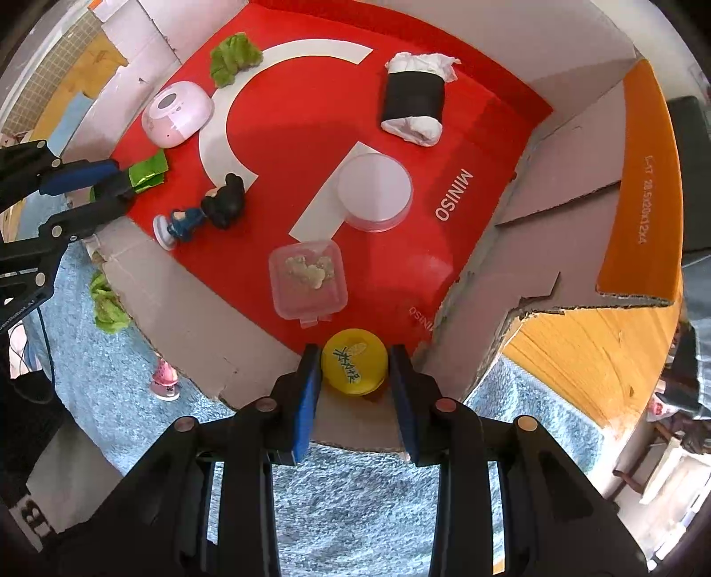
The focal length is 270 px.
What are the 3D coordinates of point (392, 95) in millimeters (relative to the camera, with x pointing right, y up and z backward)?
(24, 120, -137)

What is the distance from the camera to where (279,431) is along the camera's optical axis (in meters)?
0.071

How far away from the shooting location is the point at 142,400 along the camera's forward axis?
0.562 ft

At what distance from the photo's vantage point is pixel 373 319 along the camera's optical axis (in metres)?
0.141

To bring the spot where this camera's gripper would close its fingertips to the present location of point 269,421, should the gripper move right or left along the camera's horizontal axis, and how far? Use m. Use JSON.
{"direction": "left", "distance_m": 0.026}

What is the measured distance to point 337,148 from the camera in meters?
0.140

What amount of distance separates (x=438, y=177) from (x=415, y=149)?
22 mm

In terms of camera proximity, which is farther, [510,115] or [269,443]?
[510,115]

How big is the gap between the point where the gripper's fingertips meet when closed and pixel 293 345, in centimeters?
3.8

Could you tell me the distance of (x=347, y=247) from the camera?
0.144m

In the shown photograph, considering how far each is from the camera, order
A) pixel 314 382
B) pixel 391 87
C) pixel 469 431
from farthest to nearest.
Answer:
1. pixel 391 87
2. pixel 314 382
3. pixel 469 431

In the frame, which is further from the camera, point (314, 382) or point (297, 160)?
point (297, 160)

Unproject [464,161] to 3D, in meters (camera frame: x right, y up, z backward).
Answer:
(0.069, 0.080, -0.148)

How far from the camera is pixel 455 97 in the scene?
14.8cm

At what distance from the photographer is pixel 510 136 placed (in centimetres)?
14.6

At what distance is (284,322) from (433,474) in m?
0.127

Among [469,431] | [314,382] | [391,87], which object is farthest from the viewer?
[391,87]

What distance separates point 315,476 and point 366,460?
0.037m

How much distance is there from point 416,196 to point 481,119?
0.083 m

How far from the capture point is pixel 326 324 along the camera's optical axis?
143 millimetres

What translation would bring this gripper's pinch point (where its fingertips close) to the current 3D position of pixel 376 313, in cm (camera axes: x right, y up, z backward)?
(1.1, 2.4, -1.2)

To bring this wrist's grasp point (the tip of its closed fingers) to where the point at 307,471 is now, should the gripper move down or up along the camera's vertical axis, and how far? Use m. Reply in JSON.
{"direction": "down", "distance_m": 0.079}

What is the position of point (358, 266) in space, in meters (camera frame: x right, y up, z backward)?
(0.003, 0.013, -0.143)

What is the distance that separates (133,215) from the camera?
6.22 inches

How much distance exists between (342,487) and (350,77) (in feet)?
0.875

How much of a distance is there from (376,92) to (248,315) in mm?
161

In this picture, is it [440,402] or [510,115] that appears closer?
[440,402]
